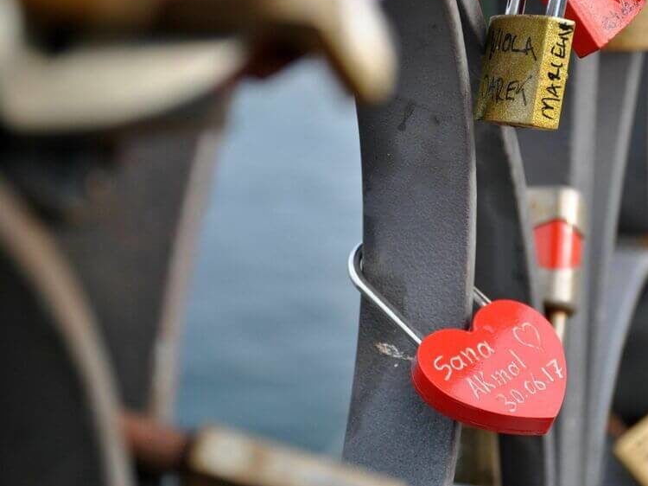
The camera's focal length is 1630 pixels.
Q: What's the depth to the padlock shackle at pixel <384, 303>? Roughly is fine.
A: 20 inches
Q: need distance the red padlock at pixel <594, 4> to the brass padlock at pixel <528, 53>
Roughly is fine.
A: 2 inches
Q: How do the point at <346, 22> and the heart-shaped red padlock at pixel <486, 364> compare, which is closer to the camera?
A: the point at <346, 22>
